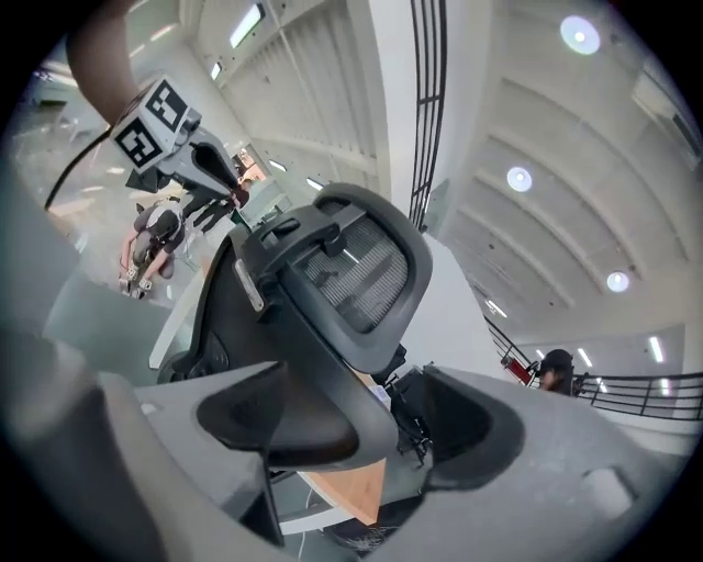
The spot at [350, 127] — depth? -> Somewhere near 1629 mm.
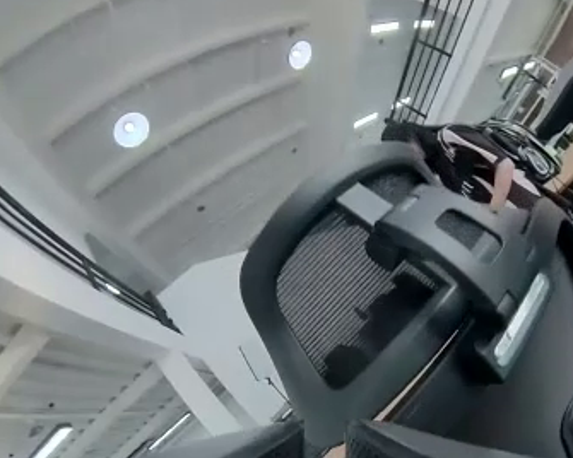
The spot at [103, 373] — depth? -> Somewhere near 2177 mm.
